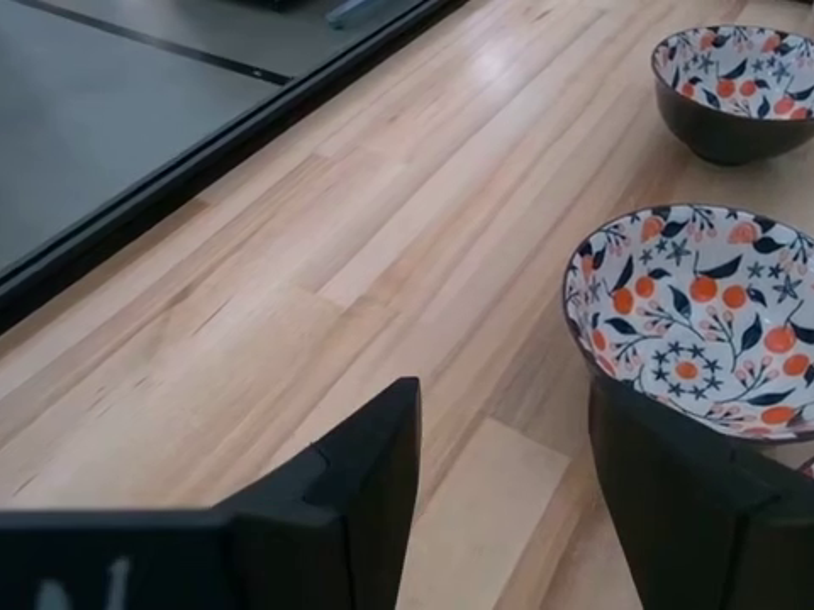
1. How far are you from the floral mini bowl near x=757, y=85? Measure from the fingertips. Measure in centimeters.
roughly 37.5 cm
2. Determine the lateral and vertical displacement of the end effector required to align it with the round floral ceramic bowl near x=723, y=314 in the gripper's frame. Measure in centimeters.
11.5 cm to the right, then 3.5 cm down
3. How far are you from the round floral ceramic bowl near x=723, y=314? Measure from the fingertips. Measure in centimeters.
roughly 19.0 cm
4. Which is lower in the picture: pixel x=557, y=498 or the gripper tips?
pixel x=557, y=498
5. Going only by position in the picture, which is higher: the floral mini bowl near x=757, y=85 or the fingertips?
the floral mini bowl near x=757, y=85
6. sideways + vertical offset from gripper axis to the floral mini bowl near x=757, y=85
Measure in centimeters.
19.5 cm to the right, then 7.3 cm up
